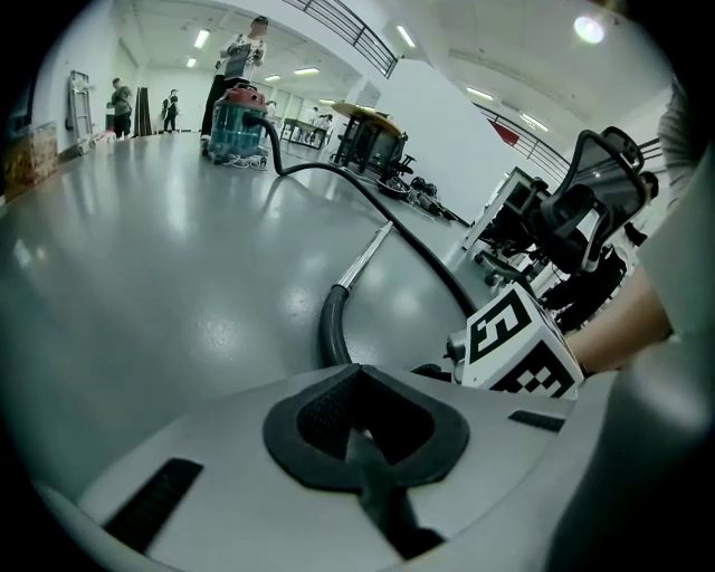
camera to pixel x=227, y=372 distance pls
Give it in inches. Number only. 6.8
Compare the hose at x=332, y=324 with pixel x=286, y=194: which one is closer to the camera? hose at x=332, y=324
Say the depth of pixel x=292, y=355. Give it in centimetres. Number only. 22.8
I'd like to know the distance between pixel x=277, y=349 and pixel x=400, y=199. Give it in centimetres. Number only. 192.4
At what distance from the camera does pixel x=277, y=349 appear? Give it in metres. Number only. 0.226
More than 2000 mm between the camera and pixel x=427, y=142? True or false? true
